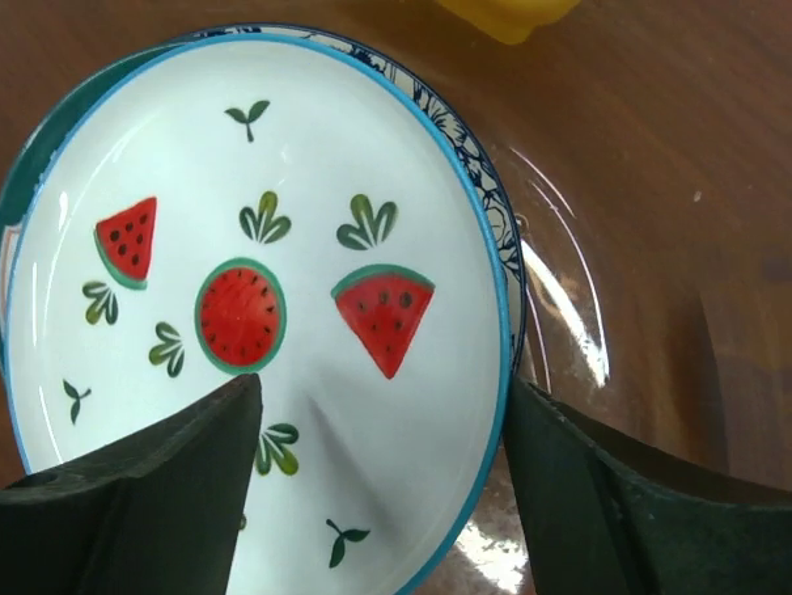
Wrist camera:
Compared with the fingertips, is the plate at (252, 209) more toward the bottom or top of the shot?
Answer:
top
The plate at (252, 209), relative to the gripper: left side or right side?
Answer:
left
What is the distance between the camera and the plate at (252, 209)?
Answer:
18.4 centimeters
